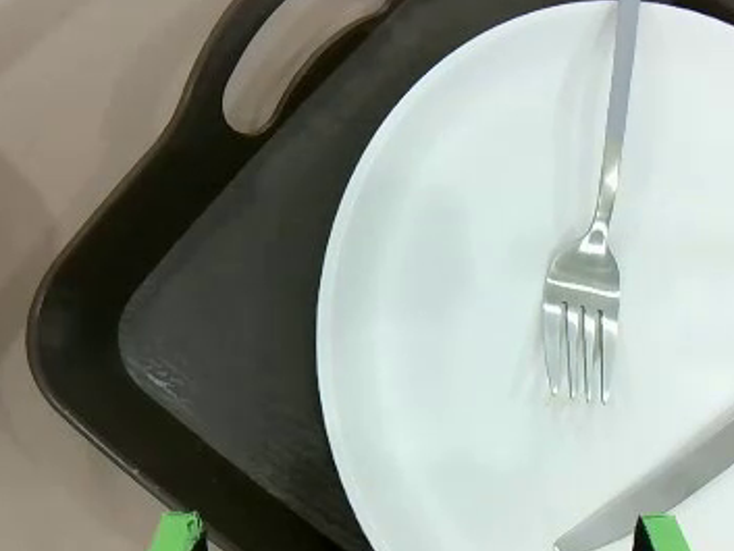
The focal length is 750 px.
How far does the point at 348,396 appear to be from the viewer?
0.731ft

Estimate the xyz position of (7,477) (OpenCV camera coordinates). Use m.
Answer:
(-0.122, 0.065, 0.228)

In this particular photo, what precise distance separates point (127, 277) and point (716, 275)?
20.3cm

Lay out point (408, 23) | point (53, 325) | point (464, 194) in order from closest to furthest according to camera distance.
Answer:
point (53, 325) → point (464, 194) → point (408, 23)

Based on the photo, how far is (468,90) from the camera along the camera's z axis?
0.246 meters

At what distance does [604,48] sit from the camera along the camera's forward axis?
25.3 cm

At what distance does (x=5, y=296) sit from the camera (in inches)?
9.40

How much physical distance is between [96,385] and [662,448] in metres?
0.186

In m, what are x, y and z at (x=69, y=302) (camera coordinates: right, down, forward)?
(-0.092, 0.007, 0.221)

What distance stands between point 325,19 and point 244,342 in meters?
0.121

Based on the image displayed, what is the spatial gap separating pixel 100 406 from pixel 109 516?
0.042 meters

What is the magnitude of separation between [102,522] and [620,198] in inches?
8.18

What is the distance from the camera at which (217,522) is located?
0.206 metres

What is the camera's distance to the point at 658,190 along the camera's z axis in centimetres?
25.4

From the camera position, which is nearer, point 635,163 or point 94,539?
point 94,539

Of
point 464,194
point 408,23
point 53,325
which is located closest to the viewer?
point 53,325

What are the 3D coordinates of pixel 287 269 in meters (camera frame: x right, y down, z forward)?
(-0.026, -0.002, 0.250)

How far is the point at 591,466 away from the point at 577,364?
0.034 meters

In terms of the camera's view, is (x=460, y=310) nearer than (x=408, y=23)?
Yes

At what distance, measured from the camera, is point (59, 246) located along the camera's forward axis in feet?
0.800

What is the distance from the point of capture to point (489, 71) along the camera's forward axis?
24.8cm

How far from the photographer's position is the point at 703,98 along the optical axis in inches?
10.17

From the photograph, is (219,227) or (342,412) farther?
(219,227)
